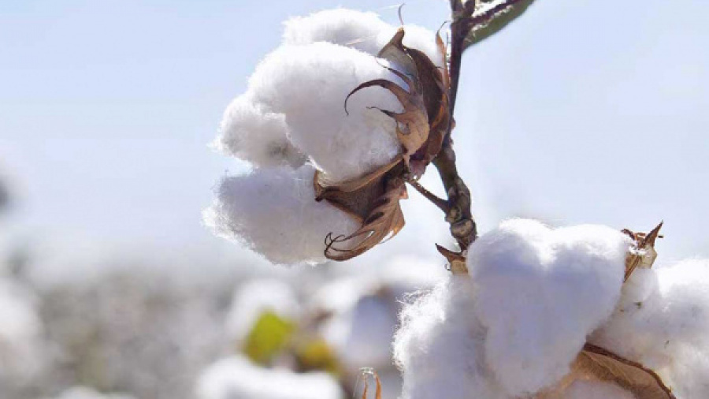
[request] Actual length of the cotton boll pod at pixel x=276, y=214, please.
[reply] 0.041 m
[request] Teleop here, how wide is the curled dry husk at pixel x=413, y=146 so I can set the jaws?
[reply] 0.028 m
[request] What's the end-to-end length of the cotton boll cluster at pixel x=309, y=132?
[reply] 0.075 m
